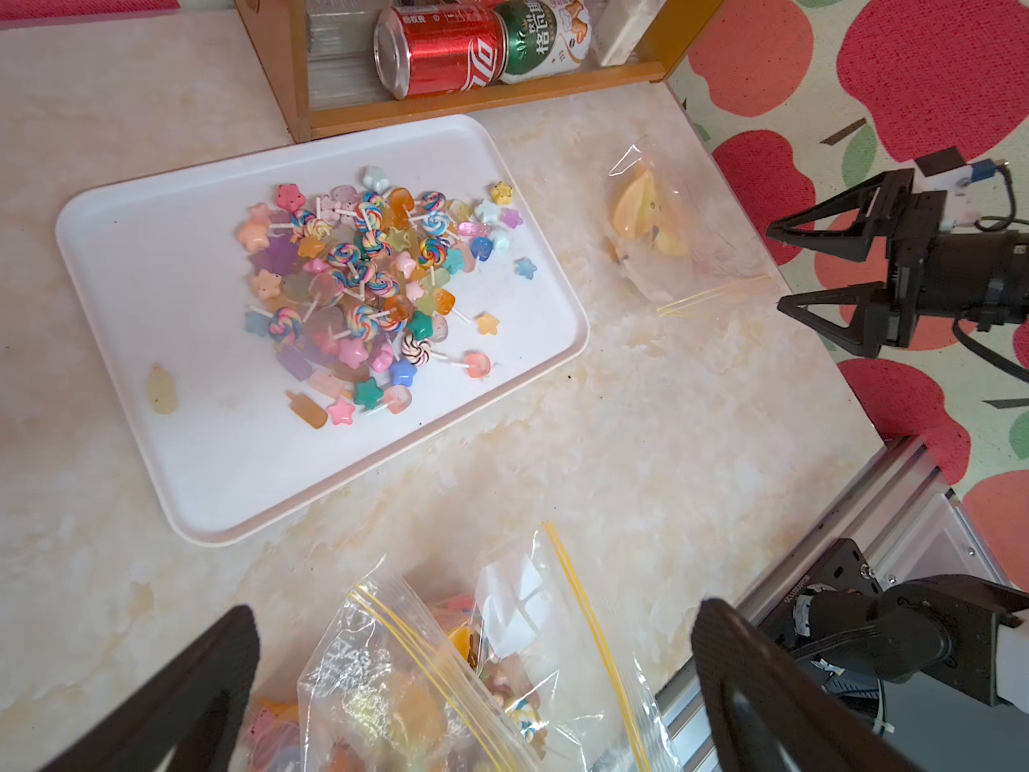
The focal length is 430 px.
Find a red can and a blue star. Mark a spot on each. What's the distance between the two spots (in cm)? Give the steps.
Red can: pixel (441, 46), depth ≈ 38.4 cm
Blue star: pixel (402, 371), depth ≈ 36.2 cm
Difference across the image ≈ 27.3 cm
Depth difference = 38.4 - 36.2 = 2.2 cm
Total distance = sqrt(difference across the image^2 + depth difference^2) = sqrt(27.3^2 + 2.2^2) = 27.4 cm
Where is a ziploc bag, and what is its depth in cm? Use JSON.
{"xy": [398, 709], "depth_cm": 23.0}
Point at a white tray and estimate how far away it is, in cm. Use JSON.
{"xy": [240, 462], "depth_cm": 31.6}
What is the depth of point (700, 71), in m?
0.625
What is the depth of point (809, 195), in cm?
56.9
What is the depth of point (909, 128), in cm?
47.2
